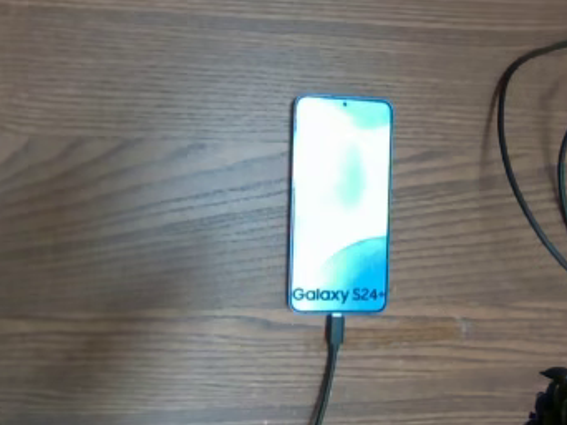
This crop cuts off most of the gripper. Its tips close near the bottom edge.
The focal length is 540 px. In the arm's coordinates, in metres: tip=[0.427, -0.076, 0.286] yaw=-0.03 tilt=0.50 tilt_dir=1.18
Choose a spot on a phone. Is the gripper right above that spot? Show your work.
Phone: at (342, 125)
Going straight down, the gripper lands at: (161, 272)
Error right in the image ≈ 0.129 m
Error up in the image ≈ 0.107 m
Image right, in the arm's axes = (cos(yaw), sin(yaw)) = (cos(-0.03), sin(-0.03)) = (1.000, -0.030)
Image up, in the arm's axes = (-sin(yaw), cos(yaw)) = (0.030, 1.000)
Move = error right × image right + error up × image up = 0.129 × (1.000, -0.030) + 0.107 × (0.030, 1.000) = (0.132, 0.103) m
New position = tip + move = (0.427, -0.076) + (0.132, 0.103) = (0.559, 0.027) m
Distance to move = √(0.132² + 0.103²) = 0.167 m
Lined up (within 0.02 m)? 0.167 ≥ 0.02, so no
